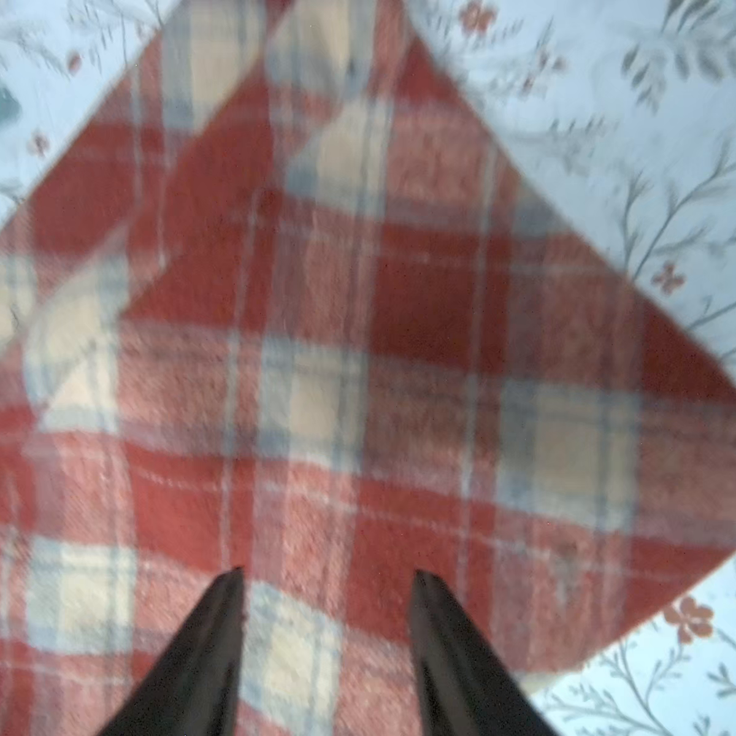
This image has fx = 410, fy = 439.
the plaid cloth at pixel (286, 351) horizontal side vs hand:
Left.
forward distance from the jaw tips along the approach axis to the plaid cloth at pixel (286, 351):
9.3 cm.
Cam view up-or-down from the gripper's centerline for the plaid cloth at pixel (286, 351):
Up.
